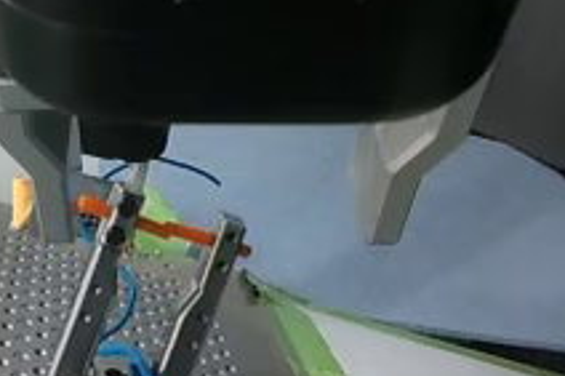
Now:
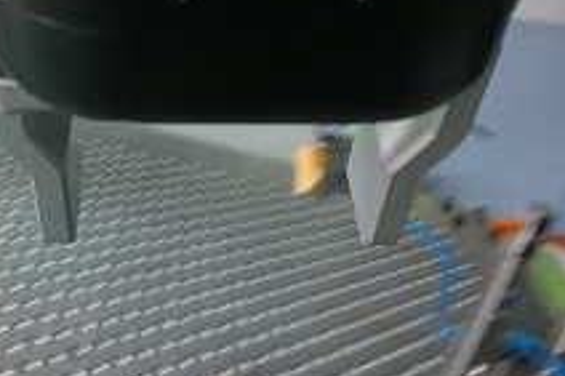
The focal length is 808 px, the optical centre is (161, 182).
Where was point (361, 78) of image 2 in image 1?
on the gripper
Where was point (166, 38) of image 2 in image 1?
on the gripper
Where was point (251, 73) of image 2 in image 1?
on the gripper
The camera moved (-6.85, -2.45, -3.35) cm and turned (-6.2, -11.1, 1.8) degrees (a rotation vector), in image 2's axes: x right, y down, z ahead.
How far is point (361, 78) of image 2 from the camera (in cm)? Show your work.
In image 1: it moves with the camera, so can't triangulate
Estimated depth ~ 9.4 cm
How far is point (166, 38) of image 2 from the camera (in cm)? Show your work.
In image 1: it moves with the camera, so can't triangulate
Estimated depth ~ 8.9 cm
